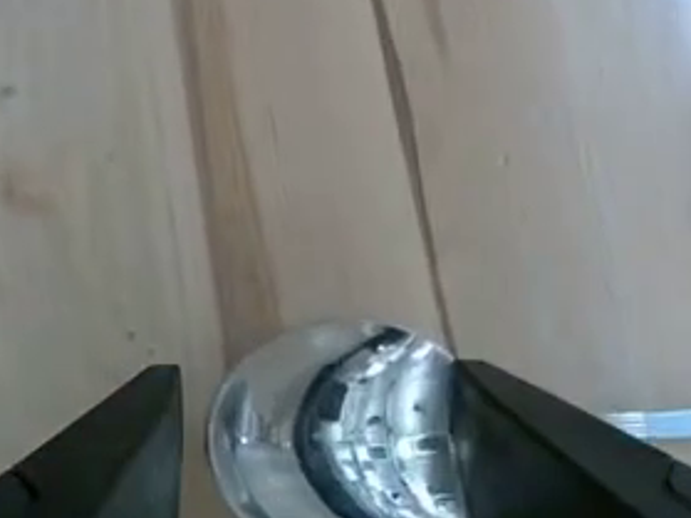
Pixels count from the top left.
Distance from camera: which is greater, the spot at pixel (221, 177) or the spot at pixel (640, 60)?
the spot at pixel (640, 60)

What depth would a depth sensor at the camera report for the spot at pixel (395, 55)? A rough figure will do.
0.19 m

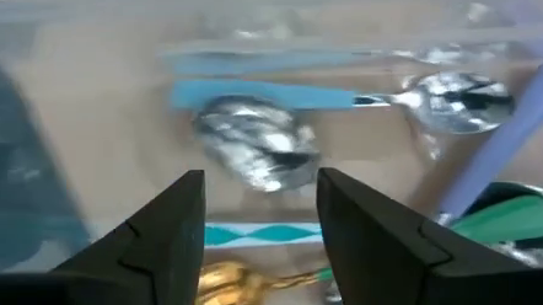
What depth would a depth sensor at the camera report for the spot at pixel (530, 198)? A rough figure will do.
0.20 m

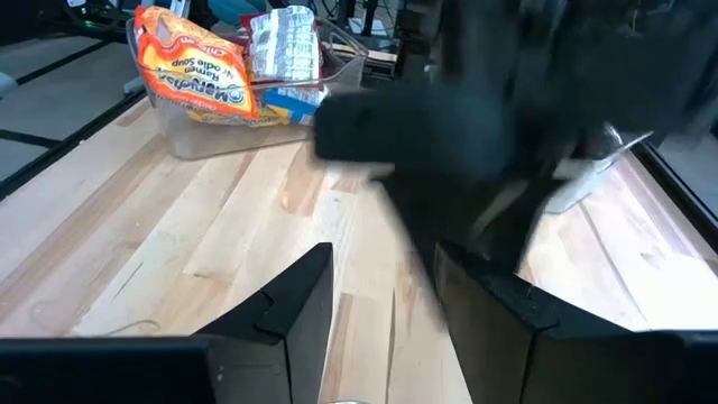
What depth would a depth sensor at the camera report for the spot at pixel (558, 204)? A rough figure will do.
0.41 m

